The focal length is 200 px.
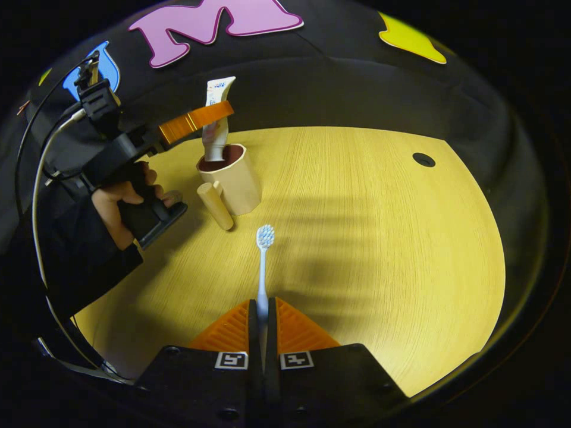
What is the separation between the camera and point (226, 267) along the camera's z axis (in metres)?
0.248

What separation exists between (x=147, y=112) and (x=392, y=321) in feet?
2.593

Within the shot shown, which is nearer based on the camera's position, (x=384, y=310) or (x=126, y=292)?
(x=384, y=310)

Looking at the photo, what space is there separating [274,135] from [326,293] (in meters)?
0.444

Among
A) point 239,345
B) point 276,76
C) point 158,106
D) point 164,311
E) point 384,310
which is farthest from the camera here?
point 158,106

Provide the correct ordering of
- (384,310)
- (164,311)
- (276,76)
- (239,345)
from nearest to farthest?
(239,345) < (384,310) < (164,311) < (276,76)

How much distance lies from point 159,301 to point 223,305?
0.378 ft

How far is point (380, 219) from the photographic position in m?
0.261

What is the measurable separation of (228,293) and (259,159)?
316mm

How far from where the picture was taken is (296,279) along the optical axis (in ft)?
0.734

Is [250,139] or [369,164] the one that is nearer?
[369,164]

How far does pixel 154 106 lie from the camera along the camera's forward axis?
1.249 feet

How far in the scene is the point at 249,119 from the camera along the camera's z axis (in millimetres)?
464

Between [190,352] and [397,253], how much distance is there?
0.255 meters

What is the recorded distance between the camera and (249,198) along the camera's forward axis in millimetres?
297

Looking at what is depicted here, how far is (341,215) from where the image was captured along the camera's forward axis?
0.907 ft

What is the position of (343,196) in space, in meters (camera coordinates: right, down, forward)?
(0.094, -0.032, 0.299)

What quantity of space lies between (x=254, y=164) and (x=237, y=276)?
270mm

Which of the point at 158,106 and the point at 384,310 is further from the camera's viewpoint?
the point at 158,106

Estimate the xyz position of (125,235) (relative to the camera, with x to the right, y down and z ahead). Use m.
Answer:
(-0.176, 0.025, 0.156)

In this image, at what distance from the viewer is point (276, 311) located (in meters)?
0.116

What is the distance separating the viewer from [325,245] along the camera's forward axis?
24.9cm

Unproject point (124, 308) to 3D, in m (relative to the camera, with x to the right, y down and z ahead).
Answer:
(-0.280, 0.193, 0.206)
